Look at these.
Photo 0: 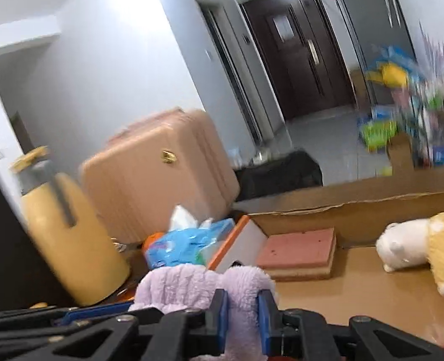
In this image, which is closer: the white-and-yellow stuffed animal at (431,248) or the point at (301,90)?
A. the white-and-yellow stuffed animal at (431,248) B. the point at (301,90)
A

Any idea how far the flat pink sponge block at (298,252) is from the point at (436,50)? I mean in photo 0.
7 feet

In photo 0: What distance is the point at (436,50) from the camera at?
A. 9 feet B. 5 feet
B

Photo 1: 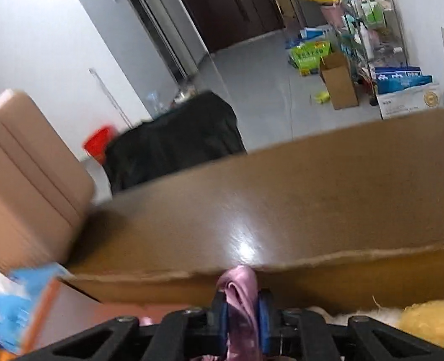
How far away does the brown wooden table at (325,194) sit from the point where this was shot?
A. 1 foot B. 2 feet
A

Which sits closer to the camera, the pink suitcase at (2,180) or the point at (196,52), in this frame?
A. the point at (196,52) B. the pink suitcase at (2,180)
B

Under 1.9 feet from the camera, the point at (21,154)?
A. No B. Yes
B

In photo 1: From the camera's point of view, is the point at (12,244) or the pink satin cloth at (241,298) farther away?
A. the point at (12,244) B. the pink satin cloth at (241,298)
A

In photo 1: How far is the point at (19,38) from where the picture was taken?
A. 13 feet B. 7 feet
B

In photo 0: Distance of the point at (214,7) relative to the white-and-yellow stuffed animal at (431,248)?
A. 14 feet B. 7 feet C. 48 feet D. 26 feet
A

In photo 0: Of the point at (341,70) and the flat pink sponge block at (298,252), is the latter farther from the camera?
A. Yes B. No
B

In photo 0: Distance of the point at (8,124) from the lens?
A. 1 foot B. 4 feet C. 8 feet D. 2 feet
C

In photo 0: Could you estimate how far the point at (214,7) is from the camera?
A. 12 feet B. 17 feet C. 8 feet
A

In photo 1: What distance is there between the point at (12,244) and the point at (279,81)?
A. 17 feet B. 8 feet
B

